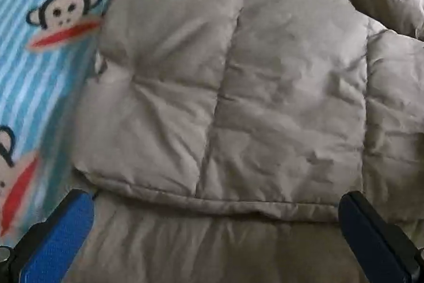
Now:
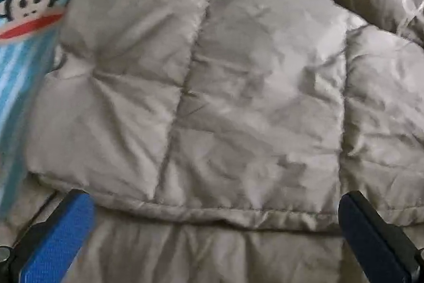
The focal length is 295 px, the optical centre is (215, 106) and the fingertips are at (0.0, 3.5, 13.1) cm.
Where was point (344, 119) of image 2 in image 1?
[367, 119]
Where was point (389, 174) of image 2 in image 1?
[408, 170]
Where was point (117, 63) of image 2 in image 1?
[156, 70]
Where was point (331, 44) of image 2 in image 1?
[353, 49]
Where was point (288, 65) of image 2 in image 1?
[315, 70]
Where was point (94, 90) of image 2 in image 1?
[137, 95]
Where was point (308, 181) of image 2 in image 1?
[334, 176]
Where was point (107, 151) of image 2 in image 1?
[151, 151]
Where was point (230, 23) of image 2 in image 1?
[260, 31]
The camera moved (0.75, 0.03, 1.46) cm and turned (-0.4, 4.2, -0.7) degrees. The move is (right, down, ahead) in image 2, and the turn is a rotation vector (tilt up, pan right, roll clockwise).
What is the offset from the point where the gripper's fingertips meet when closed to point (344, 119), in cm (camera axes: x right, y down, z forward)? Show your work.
Match in image 1: (367, 119)
Lens distortion: too large to triangulate
Estimated depth ≈ 16.1 cm
Right of the camera ≈ 7.6 cm
Down from the camera ≈ 0.8 cm
From the fingertips = (right, down, depth) − fingertips = (7.6, 0.8, 16.1) − (0.0, 3.5, 13.1) = (7.6, -2.7, 3.0) cm
Between the fingers? no
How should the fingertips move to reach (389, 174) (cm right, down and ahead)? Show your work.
Match in image 1: (408, 170)
Lens distortion: too large to triangulate
Estimated depth ≈ 14.8 cm
Right of the camera ≈ 10.2 cm
Down from the camera ≈ 4.0 cm
From the fingertips = (right, down, depth) − fingertips = (10.2, 4.0, 14.8) − (0.0, 3.5, 13.1) = (10.2, 0.5, 1.7) cm
Between the fingers? no
